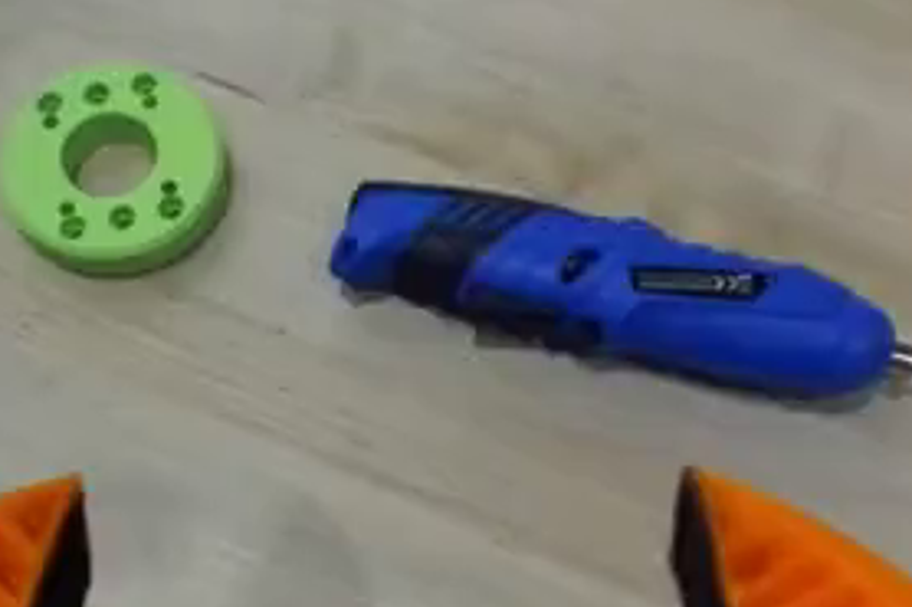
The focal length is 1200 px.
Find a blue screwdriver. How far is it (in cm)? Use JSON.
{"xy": [582, 283], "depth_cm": 42.9}
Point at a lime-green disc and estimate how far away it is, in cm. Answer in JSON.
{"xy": [103, 106], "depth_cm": 47.7}
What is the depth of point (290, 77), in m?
0.51
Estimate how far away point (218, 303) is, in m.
0.47
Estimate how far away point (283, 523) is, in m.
0.44
